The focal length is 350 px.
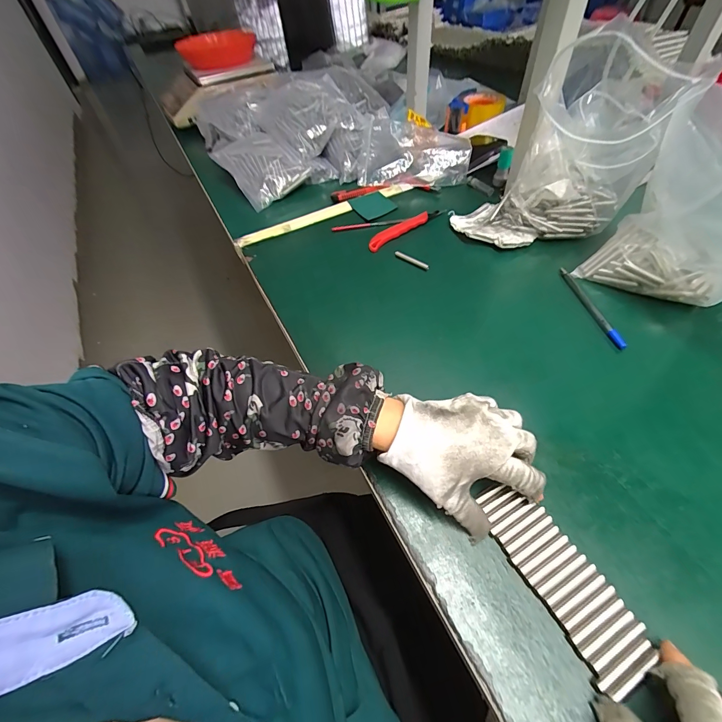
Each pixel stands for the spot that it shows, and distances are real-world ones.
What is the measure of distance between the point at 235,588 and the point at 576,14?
0.685m

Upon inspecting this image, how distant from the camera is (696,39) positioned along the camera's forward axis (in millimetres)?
557

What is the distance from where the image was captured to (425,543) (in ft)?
0.931

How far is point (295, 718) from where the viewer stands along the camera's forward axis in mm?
231

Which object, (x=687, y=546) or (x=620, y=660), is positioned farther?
(x=687, y=546)

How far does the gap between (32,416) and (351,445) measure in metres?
0.197

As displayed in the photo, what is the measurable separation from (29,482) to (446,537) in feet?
0.900

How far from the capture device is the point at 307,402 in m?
0.289

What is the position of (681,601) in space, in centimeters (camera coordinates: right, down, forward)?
(23.1, 17.3, 25.2)

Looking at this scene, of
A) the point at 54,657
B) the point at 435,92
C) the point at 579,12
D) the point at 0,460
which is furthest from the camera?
the point at 435,92

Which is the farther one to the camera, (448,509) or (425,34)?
(425,34)

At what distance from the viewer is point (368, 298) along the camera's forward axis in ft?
2.097

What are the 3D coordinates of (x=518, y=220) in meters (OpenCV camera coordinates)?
(0.238, -0.212, 0.527)

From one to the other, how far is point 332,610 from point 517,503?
22.1 cm

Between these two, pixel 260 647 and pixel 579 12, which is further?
pixel 579 12

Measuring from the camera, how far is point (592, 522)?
0.934 ft

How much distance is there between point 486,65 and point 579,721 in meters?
1.532

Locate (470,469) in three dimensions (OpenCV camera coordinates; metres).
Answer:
(0.084, 0.083, 0.269)

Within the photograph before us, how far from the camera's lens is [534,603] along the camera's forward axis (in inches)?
10.10

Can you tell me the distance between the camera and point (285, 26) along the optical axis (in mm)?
1656

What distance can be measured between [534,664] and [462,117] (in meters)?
0.935

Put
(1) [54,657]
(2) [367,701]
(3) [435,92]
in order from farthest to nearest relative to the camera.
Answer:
(3) [435,92]
(2) [367,701]
(1) [54,657]

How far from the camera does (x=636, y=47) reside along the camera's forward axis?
358mm
